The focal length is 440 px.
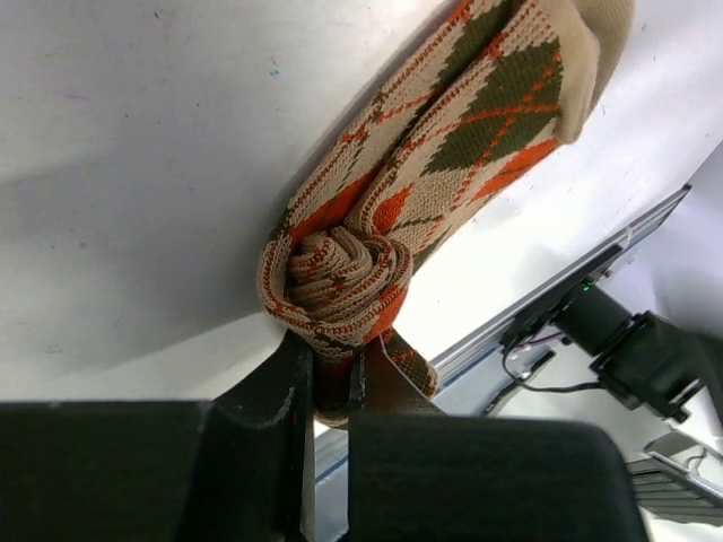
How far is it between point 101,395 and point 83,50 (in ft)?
0.314

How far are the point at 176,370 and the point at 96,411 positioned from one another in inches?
4.58

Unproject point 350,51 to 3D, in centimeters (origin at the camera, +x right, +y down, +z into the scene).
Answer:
(-0.2, -5.0, 10.0)

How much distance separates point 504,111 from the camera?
130mm

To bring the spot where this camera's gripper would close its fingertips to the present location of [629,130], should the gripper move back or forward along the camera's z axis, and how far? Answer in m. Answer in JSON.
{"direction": "forward", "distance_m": 0.118}

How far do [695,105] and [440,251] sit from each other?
26.5 centimetres

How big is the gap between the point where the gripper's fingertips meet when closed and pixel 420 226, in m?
0.043

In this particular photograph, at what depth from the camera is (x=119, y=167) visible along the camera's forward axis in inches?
3.31

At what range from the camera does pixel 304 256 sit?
0.120 meters

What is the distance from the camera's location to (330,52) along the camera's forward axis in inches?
3.79

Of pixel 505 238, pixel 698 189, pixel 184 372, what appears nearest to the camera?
pixel 184 372

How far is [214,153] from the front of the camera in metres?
0.095

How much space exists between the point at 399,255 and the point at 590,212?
27.9cm

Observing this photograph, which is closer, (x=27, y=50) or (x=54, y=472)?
(x=54, y=472)

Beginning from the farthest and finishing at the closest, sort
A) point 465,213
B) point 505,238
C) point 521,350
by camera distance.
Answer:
point 521,350, point 505,238, point 465,213

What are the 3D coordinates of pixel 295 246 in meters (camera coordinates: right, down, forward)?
(-0.018, -0.008, 0.123)

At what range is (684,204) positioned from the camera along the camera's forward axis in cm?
61.3

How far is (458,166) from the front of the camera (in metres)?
0.138

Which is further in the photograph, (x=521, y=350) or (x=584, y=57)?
(x=521, y=350)

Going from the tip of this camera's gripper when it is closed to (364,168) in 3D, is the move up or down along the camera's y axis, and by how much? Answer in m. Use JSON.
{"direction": "up", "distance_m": 0.047}

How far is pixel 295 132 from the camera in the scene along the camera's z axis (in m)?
0.105

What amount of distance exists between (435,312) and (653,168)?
0.265 metres

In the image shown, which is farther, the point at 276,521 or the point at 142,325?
the point at 142,325

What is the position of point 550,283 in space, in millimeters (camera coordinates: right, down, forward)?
(189, 10, 436)

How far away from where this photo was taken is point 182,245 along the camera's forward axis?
107 millimetres

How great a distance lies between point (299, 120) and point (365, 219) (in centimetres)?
3.7

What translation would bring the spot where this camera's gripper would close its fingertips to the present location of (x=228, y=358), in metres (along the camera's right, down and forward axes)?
(-0.040, 0.012, 0.006)
